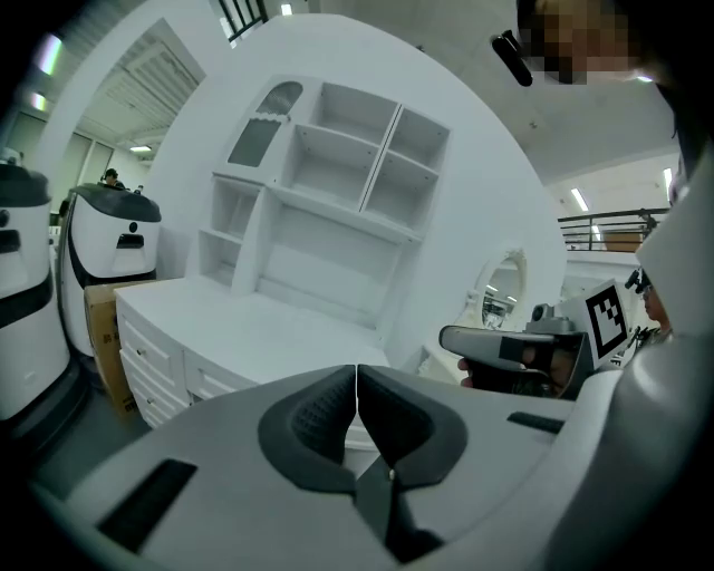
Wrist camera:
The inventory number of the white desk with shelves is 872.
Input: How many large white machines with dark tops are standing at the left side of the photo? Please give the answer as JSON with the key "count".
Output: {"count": 2}
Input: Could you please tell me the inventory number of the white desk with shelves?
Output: It is 872.
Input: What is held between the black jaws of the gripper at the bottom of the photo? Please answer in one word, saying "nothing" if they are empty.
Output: Nothing
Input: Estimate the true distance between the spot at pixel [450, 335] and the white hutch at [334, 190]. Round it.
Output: About 96cm, straight-line.
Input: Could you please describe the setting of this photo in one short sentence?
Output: It is an indoor space with white walls, white furniture and some robot-like machines.
